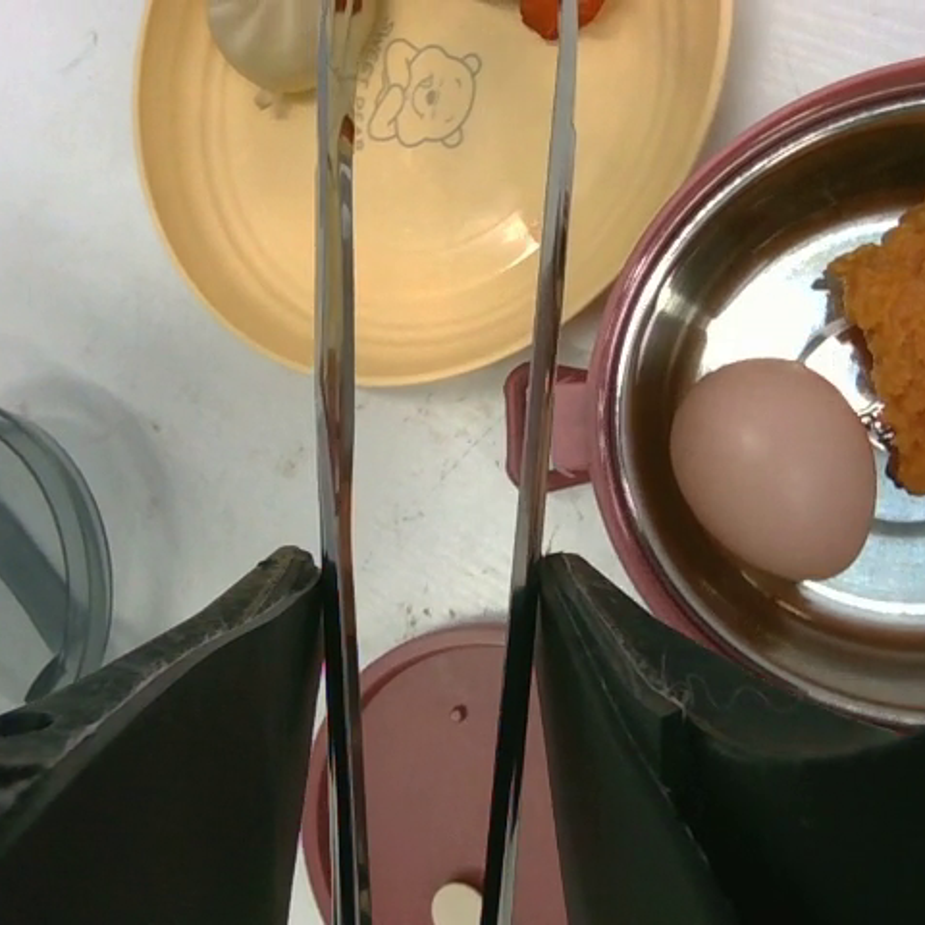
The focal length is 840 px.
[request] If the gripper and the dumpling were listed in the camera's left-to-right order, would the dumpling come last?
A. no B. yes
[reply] A. no
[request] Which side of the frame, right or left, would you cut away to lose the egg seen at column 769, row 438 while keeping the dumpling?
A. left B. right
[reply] B. right
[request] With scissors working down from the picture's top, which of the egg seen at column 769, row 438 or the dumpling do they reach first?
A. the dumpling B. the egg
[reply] A. the dumpling
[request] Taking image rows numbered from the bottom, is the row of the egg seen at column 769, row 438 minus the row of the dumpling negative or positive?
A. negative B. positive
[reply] A. negative
